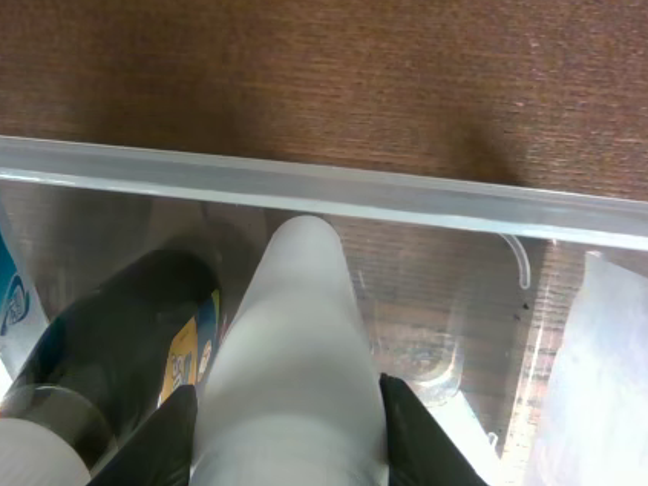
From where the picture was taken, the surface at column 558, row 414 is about 0.19 metres away.
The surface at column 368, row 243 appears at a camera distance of 0.17 metres.
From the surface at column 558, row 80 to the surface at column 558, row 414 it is 0.11 metres.
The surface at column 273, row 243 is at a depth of 0.16 metres.
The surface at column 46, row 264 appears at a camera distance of 0.18 metres.
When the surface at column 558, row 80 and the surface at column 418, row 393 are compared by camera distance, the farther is the surface at column 418, row 393.
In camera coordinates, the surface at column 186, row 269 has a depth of 0.16 metres.
